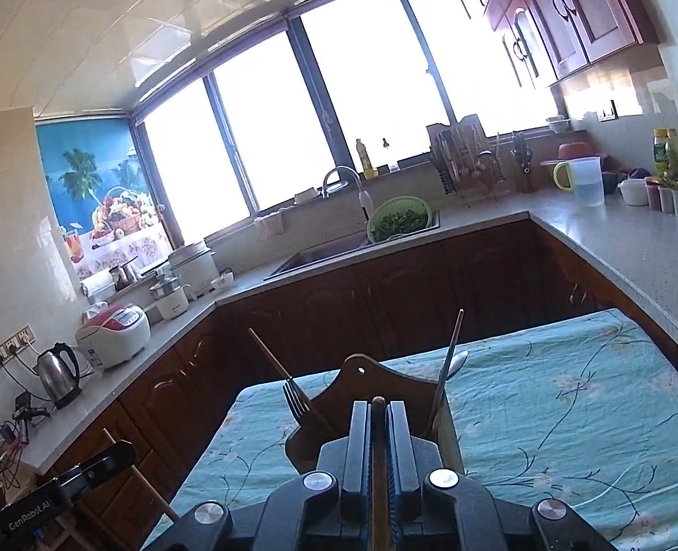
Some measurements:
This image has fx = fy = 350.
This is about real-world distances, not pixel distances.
Measured point to point, point x=173, y=409 and point x=349, y=297 are 0.8 m apart.
From the viewpoint of this photo, point x=141, y=358 is 1.1 m away.
The camera is separated from point x=385, y=222 by 1.6 m.
As far as I can tell, point x=349, y=297 is 1.4 m from the camera.
The distance from the camera to point x=283, y=311 exceeds that to point x=173, y=409 by 0.3 m.
